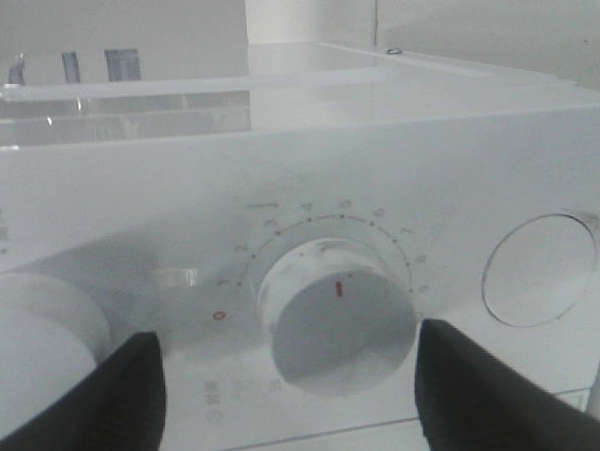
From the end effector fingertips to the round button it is 3 inches.
